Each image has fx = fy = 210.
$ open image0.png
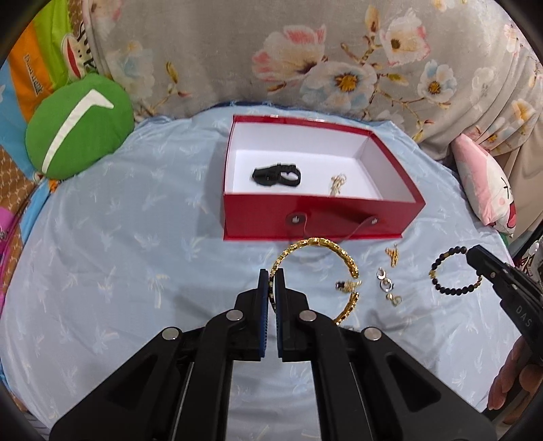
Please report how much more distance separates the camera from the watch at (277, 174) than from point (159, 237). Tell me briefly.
About 8.4 cm further away.
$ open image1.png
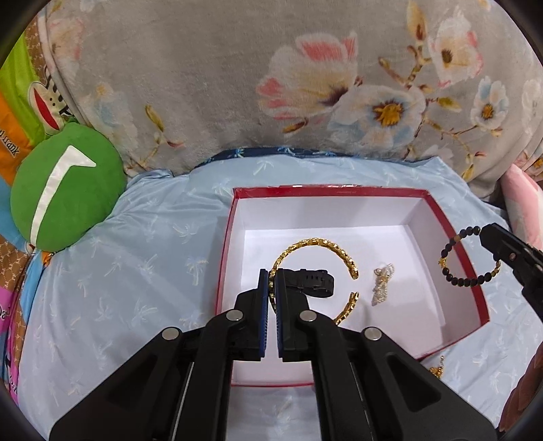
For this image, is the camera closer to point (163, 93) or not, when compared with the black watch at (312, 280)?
Nope.
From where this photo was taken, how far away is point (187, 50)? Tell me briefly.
Maybe 23.8 cm.
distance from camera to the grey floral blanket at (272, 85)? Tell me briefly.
Roughly 30.8 cm.
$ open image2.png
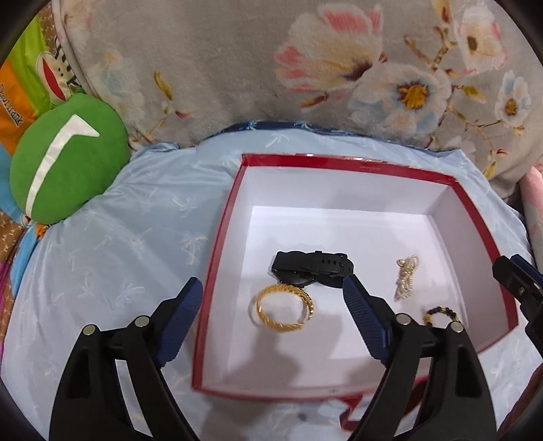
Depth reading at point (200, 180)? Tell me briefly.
Around 34.3 cm.
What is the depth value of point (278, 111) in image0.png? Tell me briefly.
I'd say 50.3 cm.
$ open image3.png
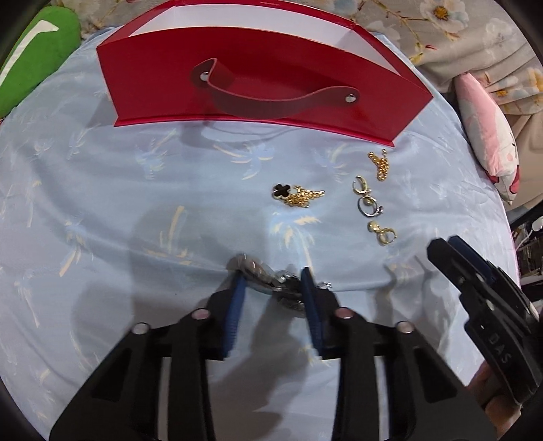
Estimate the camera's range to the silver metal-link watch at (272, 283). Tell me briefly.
12.3 cm, roughly.
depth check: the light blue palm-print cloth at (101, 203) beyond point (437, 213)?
Nope.
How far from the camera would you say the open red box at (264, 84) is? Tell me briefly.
14.9 cm from the camera.
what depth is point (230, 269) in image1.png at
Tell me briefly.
Looks like 23.6 cm.
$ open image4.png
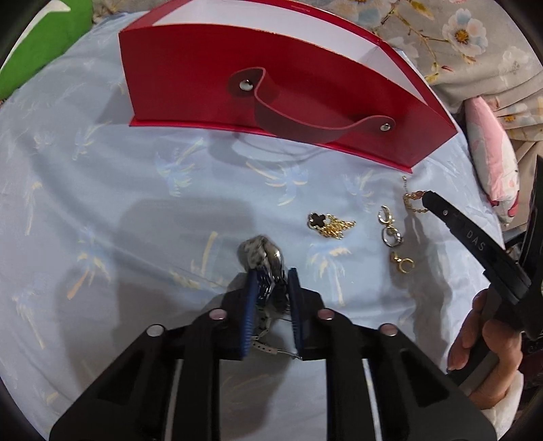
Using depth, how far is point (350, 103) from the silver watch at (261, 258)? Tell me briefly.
Best guess: 13.7 cm.
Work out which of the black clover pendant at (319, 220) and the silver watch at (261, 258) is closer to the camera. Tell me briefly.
Should be the silver watch.
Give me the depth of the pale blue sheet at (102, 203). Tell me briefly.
Roughly 11.4 cm.
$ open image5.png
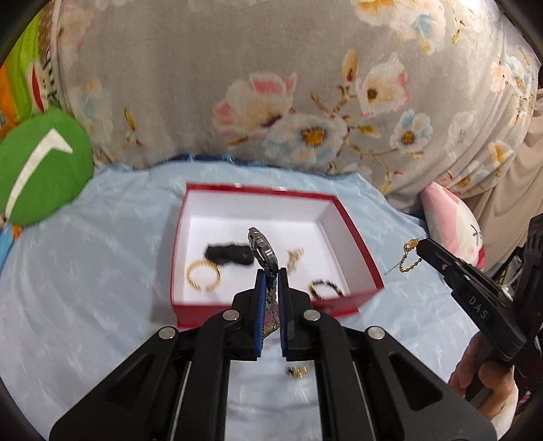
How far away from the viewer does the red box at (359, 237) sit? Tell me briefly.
It's about 38.5 cm away.
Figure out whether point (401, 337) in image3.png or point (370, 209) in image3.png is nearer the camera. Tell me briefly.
Closer: point (401, 337) in image3.png
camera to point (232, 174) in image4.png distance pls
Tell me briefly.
Roughly 15.1 cm from the viewpoint.
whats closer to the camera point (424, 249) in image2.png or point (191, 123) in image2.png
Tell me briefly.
Point (424, 249) in image2.png, by the look of it.
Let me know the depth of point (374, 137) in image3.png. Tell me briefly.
It's roughly 21.8 cm from the lens.
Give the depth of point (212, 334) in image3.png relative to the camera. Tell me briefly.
Close to 6.9 cm.
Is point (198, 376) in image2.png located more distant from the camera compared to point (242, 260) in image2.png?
Nope.
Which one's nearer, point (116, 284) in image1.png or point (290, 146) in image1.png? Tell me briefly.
Point (116, 284) in image1.png sits closer.
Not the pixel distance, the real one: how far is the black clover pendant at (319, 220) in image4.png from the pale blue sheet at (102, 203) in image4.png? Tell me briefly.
16.4 cm or so.
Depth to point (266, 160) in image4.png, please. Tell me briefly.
Close to 16.4 cm.
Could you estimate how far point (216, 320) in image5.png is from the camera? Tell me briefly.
7.3 cm.
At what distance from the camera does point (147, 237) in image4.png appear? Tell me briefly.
11.7 cm, roughly.
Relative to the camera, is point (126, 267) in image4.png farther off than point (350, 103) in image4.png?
Nope.
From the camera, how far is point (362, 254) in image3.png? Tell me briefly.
Around 15.6 cm.
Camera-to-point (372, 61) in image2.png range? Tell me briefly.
24.1 cm, roughly.
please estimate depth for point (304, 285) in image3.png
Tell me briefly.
Roughly 11.0 cm.
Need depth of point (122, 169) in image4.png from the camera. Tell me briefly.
12.8 cm.
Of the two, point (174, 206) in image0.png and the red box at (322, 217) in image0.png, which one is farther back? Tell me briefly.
Point (174, 206) in image0.png is further away.
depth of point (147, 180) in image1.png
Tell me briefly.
That's 44.7 cm.
